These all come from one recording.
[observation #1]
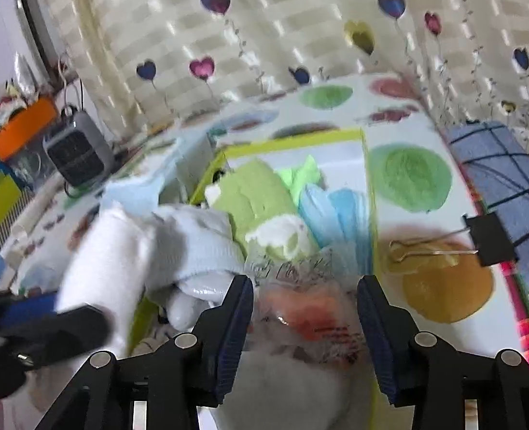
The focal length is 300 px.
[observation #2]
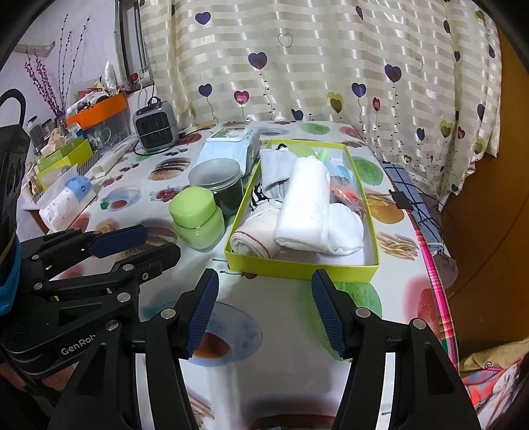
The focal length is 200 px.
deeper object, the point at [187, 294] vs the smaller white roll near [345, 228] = the smaller white roll near [345, 228]
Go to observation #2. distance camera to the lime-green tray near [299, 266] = 0.18 meters
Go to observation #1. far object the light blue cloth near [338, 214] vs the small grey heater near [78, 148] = the small grey heater
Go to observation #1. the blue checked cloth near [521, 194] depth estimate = 0.36 meters
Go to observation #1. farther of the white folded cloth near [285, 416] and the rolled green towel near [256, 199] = the rolled green towel
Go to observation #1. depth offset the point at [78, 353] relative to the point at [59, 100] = -0.58 meters
